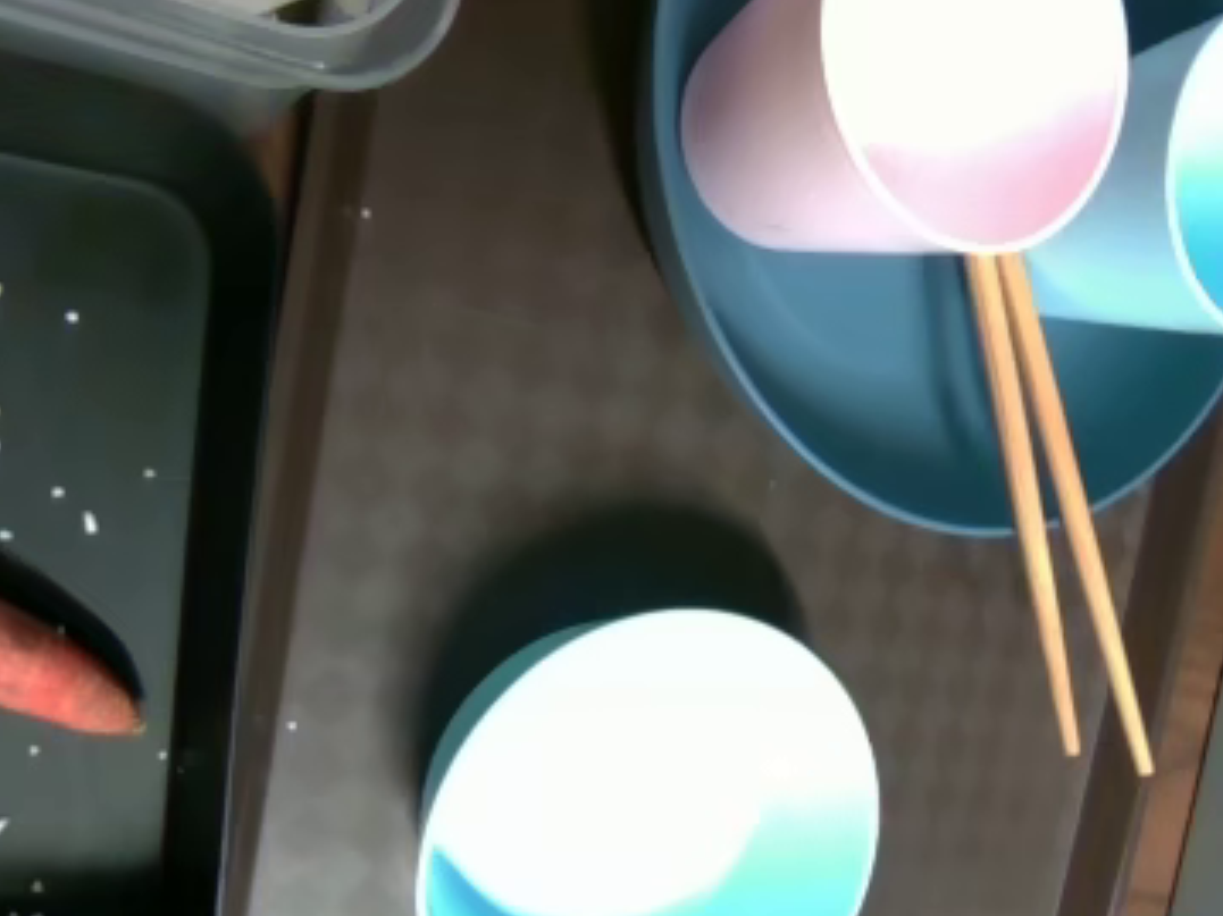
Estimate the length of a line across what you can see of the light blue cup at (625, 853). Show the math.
Physical span ≈ 11.6 cm
Endpoints: (420, 853), (873, 853)
Span in the image = 873 − 420 = 453 px
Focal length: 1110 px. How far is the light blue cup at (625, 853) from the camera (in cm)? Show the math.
Depth = focal length × physical span / span in the image = 1110 × 11.6 / 453 = 28.4 cm
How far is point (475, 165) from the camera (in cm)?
26.2
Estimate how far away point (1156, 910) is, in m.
0.417
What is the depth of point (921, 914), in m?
0.360
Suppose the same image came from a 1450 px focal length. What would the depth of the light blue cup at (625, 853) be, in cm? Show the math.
Depth = focal length × physical span / span in the image = 1450 × 11.6 / 453 = 37.1 cm
